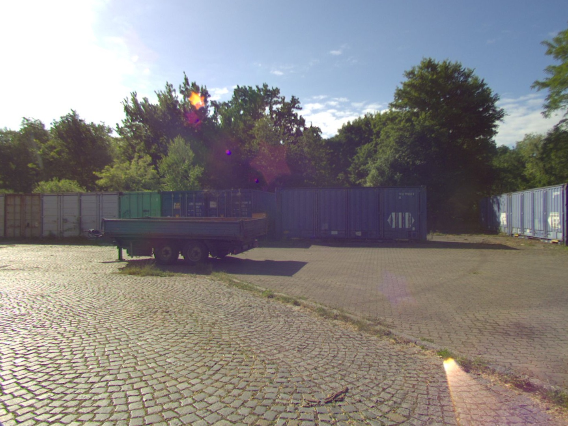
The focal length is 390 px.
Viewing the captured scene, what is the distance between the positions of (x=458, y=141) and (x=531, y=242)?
63.9 feet

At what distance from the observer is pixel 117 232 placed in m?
12.2

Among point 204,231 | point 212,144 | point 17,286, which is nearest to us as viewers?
point 17,286

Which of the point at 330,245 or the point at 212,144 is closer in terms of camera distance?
the point at 330,245

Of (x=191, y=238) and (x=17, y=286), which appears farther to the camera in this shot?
(x=191, y=238)

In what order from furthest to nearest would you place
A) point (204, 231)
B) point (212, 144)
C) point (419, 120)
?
point (212, 144), point (419, 120), point (204, 231)

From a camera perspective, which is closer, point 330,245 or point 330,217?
point 330,245

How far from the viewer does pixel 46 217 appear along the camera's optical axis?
858 inches

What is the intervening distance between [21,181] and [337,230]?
4594 centimetres

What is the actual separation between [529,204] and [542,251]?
807cm

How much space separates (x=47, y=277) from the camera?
949 cm

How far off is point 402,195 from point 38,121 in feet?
164

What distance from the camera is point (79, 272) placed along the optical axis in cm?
1087

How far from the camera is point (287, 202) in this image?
19367 mm

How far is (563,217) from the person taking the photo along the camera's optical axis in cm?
1673

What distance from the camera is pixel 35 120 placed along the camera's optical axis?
50.0 metres

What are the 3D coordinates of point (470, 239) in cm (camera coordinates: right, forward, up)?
(956, 2018, -130)

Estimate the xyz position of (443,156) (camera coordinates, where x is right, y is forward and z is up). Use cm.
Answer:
(1438, 3526, 499)

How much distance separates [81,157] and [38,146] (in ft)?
39.8

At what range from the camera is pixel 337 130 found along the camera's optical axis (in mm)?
69247

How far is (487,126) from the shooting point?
3150 cm

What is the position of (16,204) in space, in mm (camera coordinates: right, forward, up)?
(-15076, 22204, 469)

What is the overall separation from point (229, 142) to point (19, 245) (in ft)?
88.1
